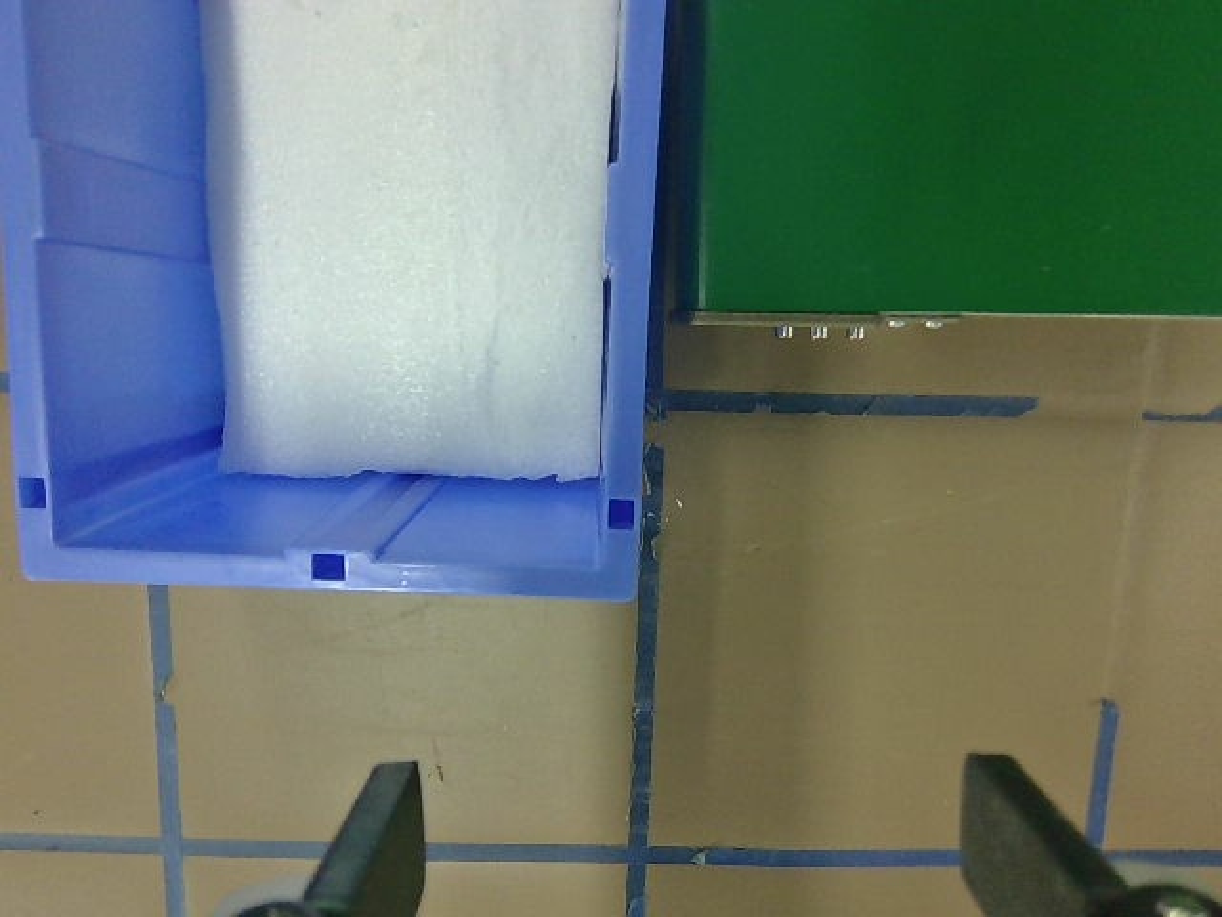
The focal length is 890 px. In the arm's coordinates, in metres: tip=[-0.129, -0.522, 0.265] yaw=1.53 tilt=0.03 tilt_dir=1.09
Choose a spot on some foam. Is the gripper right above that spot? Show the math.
Foam: pixel (409, 148)
Where the gripper would land: (645, 583)
Error right in the image ≈ -0.092 m
Error up in the image ≈ 0.162 m
Image right, in the arm's axes = (cos(yaw), sin(yaw)) = (cos(1.53), sin(1.53)) = (0.041, 0.999)
Image up, in the arm's axes = (-sin(yaw), cos(yaw)) = (-0.999, 0.041)
Move = error right × image right + error up × image up = -0.092 × (0.041, 0.999) + 0.162 × (-0.999, 0.041) = (-0.166, -0.085) m
Target = tip + move = (-0.129, -0.522) + (-0.166, -0.085) = (-0.295, -0.607) m
Distance to move = √((-0.166)² + (-0.085)²) = 0.186 m
Lined up (within 0.02 m)? 0.186 ≥ 0.02, so no
